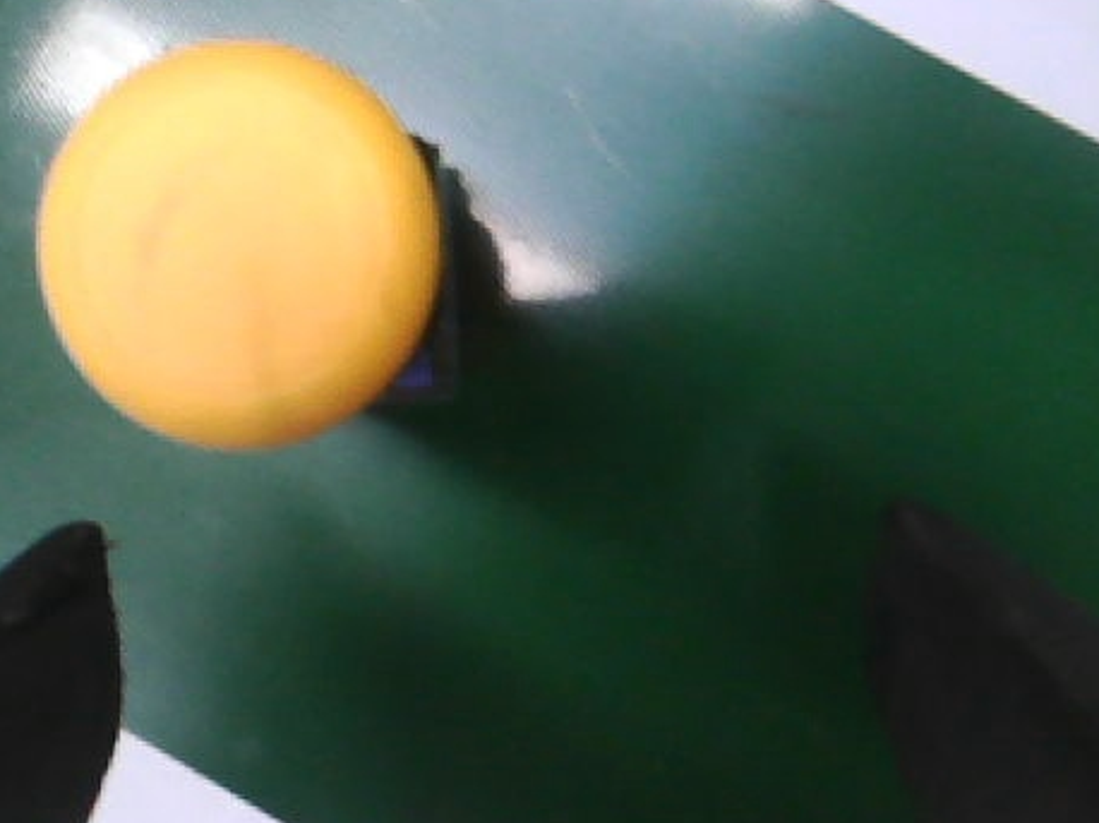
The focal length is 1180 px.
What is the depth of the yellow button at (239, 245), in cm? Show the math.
Physical size ≈ 3.8 cm
Endpoints: (149, 65), (329, 425)
Apparent size = √((329 - 149)² + (425 - 65)²) = 402 px
Depth = focal length · physical size / apparent size = 1180 · 3.8 / 402 = 11.2 cm
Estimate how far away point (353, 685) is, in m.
0.180
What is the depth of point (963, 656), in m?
0.098
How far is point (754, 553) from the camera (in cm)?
17.8
